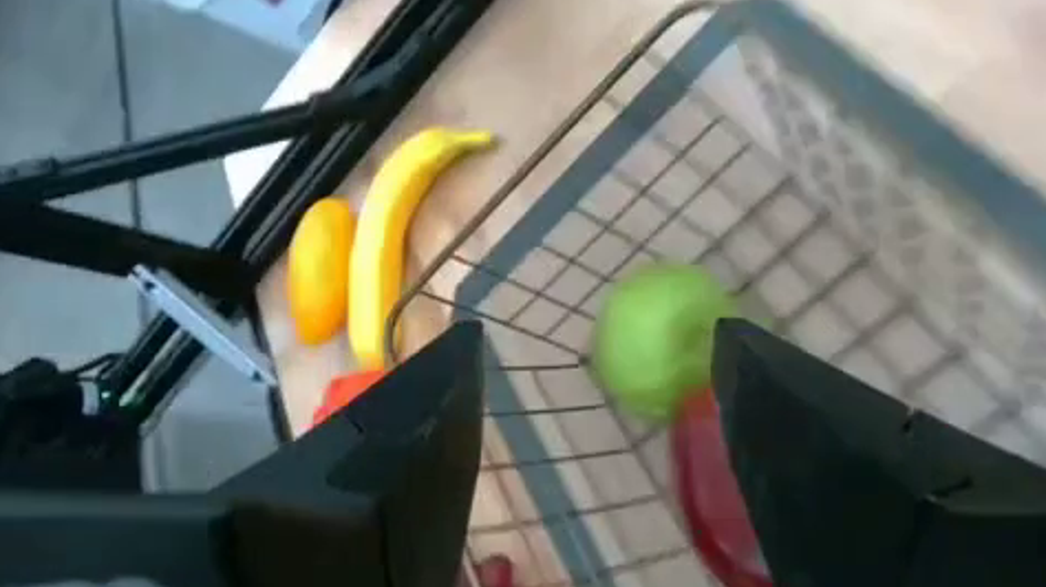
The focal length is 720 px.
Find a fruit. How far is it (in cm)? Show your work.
Pixel: (440, 144)
Endpoints: (349, 331), (447, 128)
Size in pixels = sqrt((447 - 349)**2 + (331 - 128)**2) = 225 px
Actual size ~ 16.1 cm
Depth = focal length * actual size / size in pixels = 720 * 16.1 / 225 = 51.5 cm
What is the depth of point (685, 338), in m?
0.318
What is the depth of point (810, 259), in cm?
35.1
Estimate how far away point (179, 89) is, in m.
2.877
